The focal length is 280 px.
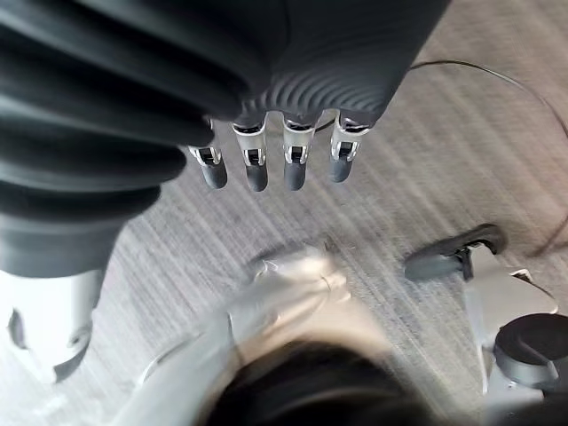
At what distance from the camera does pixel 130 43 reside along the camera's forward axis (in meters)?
0.047

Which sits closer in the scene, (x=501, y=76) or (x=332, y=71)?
(x=332, y=71)

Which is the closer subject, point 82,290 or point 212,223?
point 82,290

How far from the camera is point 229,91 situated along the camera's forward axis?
0.219ft

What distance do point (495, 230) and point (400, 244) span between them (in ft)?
0.602

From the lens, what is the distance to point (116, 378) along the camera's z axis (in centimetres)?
79.3

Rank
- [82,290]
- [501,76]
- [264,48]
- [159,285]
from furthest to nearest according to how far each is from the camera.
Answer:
[159,285], [501,76], [82,290], [264,48]

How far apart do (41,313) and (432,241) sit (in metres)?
0.671

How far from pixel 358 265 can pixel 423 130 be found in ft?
1.064

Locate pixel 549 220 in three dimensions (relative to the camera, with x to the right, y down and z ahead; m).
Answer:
(0.575, -0.014, 0.574)

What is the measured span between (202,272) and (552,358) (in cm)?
63.8

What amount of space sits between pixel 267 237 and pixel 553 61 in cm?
69.5

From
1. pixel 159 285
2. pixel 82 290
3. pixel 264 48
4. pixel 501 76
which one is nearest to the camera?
pixel 264 48

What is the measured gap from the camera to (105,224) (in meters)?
0.063

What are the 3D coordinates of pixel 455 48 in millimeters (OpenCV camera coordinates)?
(378, -368, 572)

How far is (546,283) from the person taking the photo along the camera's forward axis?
58.4cm

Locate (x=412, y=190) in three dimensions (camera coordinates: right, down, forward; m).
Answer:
(0.311, -0.082, 0.619)

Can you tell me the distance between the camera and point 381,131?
61.7 cm

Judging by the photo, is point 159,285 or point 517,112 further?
point 159,285

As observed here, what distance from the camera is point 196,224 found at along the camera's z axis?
71.1 cm

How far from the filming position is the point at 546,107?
0.560 metres

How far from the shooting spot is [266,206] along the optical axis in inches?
26.44

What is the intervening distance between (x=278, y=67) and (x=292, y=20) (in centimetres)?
1.3
